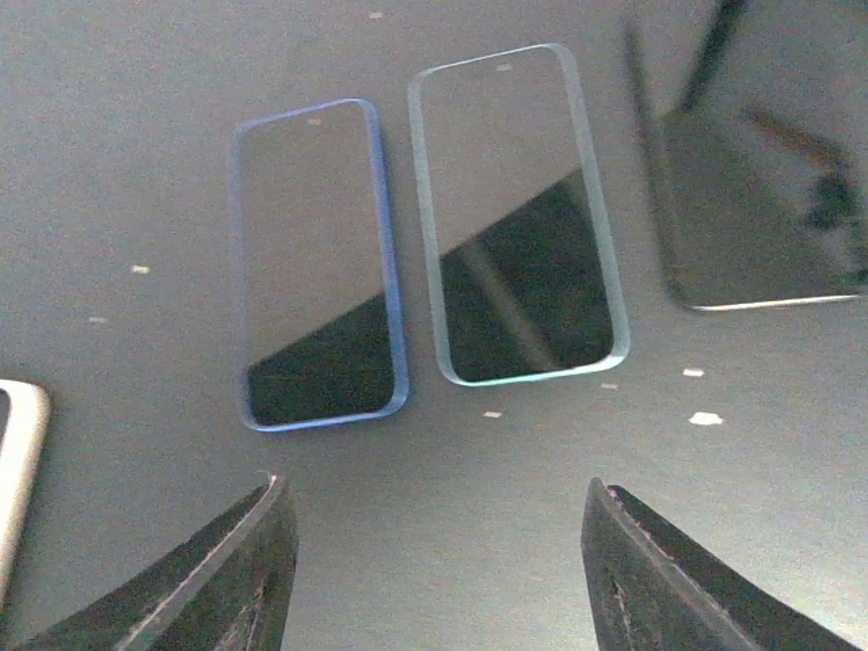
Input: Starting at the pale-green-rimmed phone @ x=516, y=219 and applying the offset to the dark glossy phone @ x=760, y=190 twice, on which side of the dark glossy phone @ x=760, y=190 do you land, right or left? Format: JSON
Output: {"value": "right"}
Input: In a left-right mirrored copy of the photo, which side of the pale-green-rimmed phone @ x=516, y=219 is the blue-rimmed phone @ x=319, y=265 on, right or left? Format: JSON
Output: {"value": "right"}
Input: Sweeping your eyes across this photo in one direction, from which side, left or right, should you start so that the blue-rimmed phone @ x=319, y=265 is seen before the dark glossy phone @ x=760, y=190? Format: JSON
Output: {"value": "left"}
